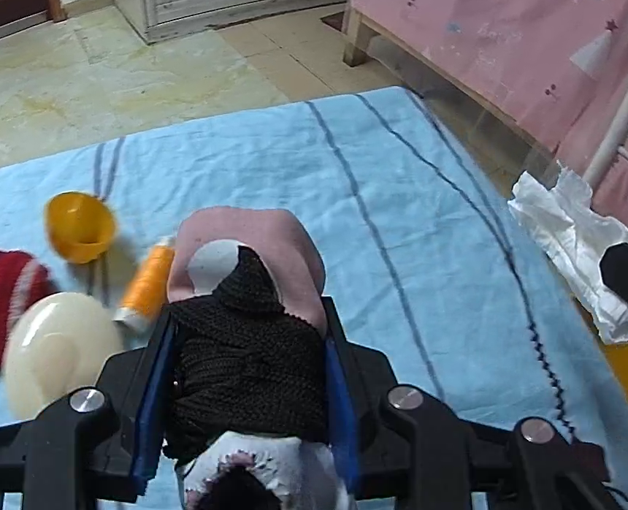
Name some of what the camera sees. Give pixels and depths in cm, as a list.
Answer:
- small orange cup (79,228): 22.9 cm
- orange tube (144,283): 22.2 cm
- table (424,174): 31.0 cm

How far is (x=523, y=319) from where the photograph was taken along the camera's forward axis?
0.25 m

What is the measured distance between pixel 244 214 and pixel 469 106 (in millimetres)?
1523

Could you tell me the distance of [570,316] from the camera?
260 millimetres

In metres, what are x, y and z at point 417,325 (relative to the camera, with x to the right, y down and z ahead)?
(0.058, 0.040, 0.244)

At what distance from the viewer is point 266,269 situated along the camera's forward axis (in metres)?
0.11

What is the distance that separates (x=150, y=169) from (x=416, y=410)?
0.26m

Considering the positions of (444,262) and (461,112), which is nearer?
(444,262)

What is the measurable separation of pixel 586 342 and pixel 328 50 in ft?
5.98

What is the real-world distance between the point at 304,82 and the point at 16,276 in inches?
63.12

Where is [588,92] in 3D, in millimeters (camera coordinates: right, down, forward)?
(771, -409, 1006)

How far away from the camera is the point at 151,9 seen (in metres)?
1.60

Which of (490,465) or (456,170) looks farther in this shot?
(456,170)

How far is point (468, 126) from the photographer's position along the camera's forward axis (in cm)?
145.4

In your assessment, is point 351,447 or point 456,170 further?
point 456,170

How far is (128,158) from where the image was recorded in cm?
28.5

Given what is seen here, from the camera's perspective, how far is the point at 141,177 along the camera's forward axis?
0.28m

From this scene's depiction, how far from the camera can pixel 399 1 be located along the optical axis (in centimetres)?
136.2
